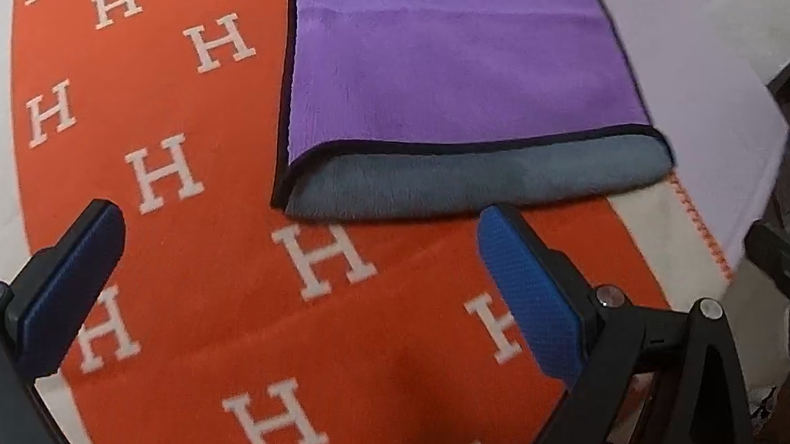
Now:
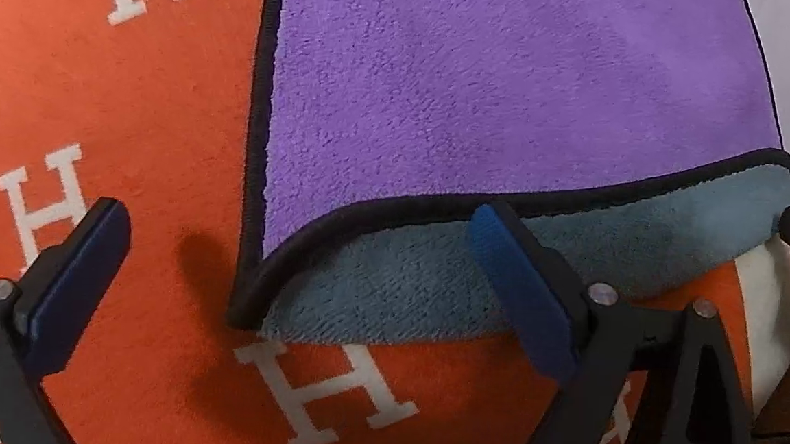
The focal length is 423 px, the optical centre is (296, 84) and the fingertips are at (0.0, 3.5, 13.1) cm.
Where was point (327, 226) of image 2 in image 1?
[317, 152]
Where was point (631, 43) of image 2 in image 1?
[494, 69]
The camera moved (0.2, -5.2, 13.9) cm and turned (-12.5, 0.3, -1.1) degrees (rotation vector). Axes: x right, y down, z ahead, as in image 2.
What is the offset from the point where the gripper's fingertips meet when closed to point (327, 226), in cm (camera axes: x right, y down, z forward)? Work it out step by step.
Same point in image 1: (317, 152)
Lens distortion: small
With the camera's turn undone = (317, 152) rotated by (12.5, -0.3, 1.1) degrees = (314, 59)
Disparity in y = 59 - 226 = -167 px
Pixels from centre = 59 - 84 = -25 px
Depth = (focal length * move down - pixels from centre * move ahead) / disparity = (423 * (-5.2) - (-25) * 13.9) / (-167) = (-2199.6 - (-347.5)) / (-167) = -1852.1 / (-167) = 11.1 cm
Right of the camera: about 0.9 cm
Down from the camera: about 3.9 cm
Offset = (right, down, depth) - fingertips = (0.9, 3.9, 11.1) - (0.0, 3.5, 13.1) = (0.9, 0.4, -2.0) cm
If I closed now, would that point be between the fingertips? yes
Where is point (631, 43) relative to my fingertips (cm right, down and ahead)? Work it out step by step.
Same point in image 1: (494, 69)
Lens distortion: too large to triangulate
Depth by eye: about 13.8 cm
Right of the camera: about 14.3 cm
Down from the camera: about -1.7 cm
Offset = (right, down, depth) - fingertips = (14.3, -1.7, 13.8) - (0.0, 3.5, 13.1) = (14.3, -5.2, 0.7) cm
If I closed now, would that point be between the fingertips? no
